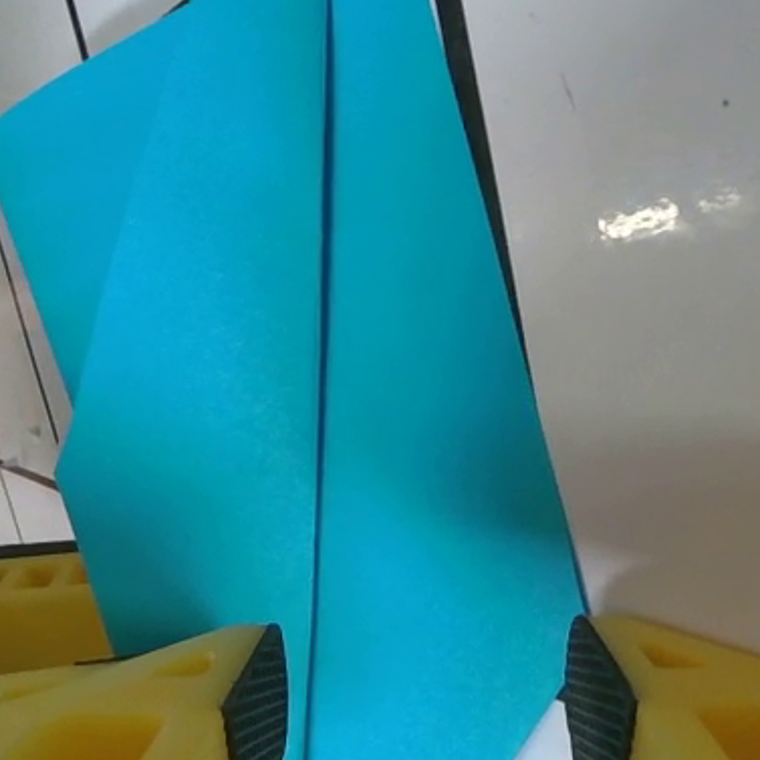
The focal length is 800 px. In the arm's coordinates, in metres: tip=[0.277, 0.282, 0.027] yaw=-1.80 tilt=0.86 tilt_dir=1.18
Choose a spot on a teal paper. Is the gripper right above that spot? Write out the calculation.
Teal paper: at (448, 589)
Where the gripper would land: (508, 612)
Offset right in the image ≈ -0.009 m
Offset up in the image ≈ 0.000 m
Image right, in the arm's axes = (cos(yaw), sin(yaw)) = (cos(-1.80), sin(-1.80)) = (-0.227, -0.974)
Image up, in the arm's axes = (-sin(yaw), cos(yaw)) = (0.974, -0.227)
Move = offset right * image right + offset up * image up = -0.009 * (-0.227, -0.974) + 0.000 * (0.974, -0.227) = (0.002, 0.009) m
Goal = tip + move = (0.277, 0.282) + (0.002, 0.009) = (0.279, 0.291) m
Length of the move = sqrt(0.002^2 + 0.009^2) = 0.009 m
Lined up (within 0.02 m)? 0.009 < 0.02, so yes
